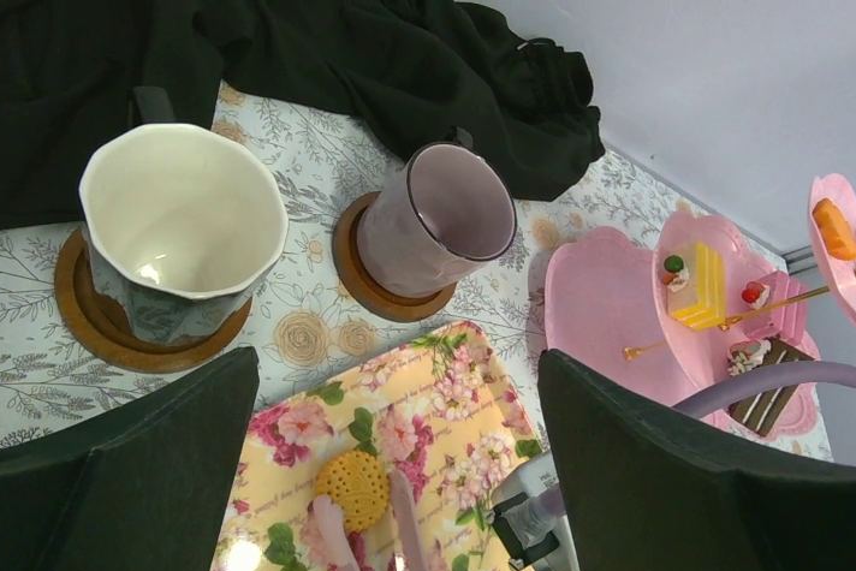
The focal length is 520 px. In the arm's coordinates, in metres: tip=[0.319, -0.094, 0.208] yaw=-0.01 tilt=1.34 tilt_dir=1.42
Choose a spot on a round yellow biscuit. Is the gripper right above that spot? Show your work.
Round yellow biscuit: at (352, 480)
Spot straight below the gripper: (236, 446)
Gap right in the picture ≈ 0.070 m
Gap up in the picture ≈ -0.016 m
Picture right, in the arm's axes = (cos(yaw), sin(yaw)) = (cos(-0.01), sin(-0.01)) = (1.000, -0.010)
Picture up, in the arm's axes = (-sin(yaw), cos(yaw)) = (0.010, 1.000)
Move = gap right × picture right + gap up × picture up = 0.070 × (1.000, -0.010) + (-0.016) × (0.010, 1.000) = (0.070, -0.017) m
New position = tip + move = (0.319, -0.094) + (0.070, -0.017) = (0.389, -0.111) m
Distance to move = √(0.070² + (-0.017)²) = 0.072 m
Lined up (within 0.02 m)? 0.072 ≥ 0.02, so no
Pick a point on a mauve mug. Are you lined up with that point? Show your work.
Mauve mug: at (412, 227)
Spot straight below the gripper: (236, 446)
Gap right in the picture ≈ 0.072 m
Gap up in the picture ≈ 0.128 m
Picture right, in the arm's axes = (cos(yaw), sin(yaw)) = (cos(-0.01), sin(-0.01)) = (1.000, -0.010)
Picture up, in the arm's axes = (-sin(yaw), cos(yaw)) = (0.010, 1.000)
Move = gap right × picture right + gap up × picture up = 0.072 × (1.000, -0.010) + 0.128 × (0.010, 1.000) = (0.073, 0.127) m
New position = tip + move = (0.319, -0.094) + (0.073, 0.127) = (0.392, 0.033) m
Distance to move = √(0.073² + 0.127²) = 0.146 m
Lined up (within 0.02 m)? 0.146 ≥ 0.02, so no
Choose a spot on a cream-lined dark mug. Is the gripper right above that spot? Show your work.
Cream-lined dark mug: at (182, 204)
Spot straight below the gripper: (236, 446)
Gap right in the picture ≈ -0.059 m
Gap up in the picture ≈ 0.114 m
Picture right, in the arm's axes = (cos(yaw), sin(yaw)) = (cos(-0.01), sin(-0.01)) = (1.000, -0.010)
Picture up, in the arm's axes = (-sin(yaw), cos(yaw)) = (0.010, 1.000)
Move = gap right × picture right + gap up × picture up = -0.059 × (1.000, -0.010) + 0.114 × (0.010, 1.000) = (-0.058, 0.115) m
New position = tip + move = (0.319, -0.094) + (-0.058, 0.115) = (0.261, 0.021) m
Distance to move = √((-0.058)² + 0.115²) = 0.129 m
Lined up (within 0.02 m)? 0.129 ≥ 0.02, so no
